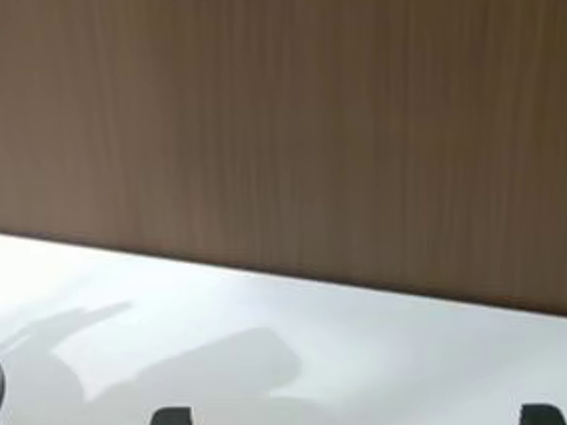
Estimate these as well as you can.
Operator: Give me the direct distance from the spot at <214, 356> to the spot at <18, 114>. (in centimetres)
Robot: about 20.6cm
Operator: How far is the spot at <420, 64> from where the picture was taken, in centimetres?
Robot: about 39.6cm
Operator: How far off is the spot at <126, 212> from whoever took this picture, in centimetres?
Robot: about 49.9cm
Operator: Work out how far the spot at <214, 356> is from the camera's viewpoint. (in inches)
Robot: about 16.0in
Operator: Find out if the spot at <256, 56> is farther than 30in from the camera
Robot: no
